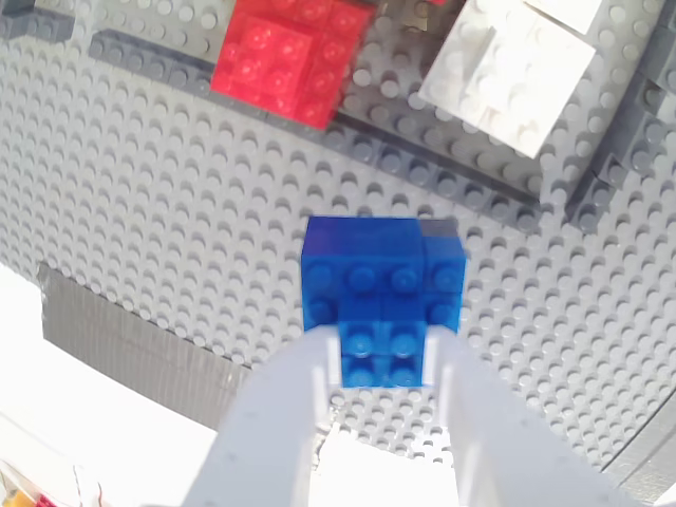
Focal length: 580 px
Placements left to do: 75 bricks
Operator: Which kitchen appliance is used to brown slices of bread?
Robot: A toaster
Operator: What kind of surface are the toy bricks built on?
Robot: They are on a grey studded baseplate.
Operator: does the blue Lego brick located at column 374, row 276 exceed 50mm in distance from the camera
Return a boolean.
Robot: True
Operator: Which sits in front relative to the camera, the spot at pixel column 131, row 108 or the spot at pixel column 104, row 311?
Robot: The spot at pixel column 131, row 108.
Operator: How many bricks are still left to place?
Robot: 75 bricks
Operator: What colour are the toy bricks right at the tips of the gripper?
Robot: They are blue.
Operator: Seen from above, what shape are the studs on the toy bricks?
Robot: Round
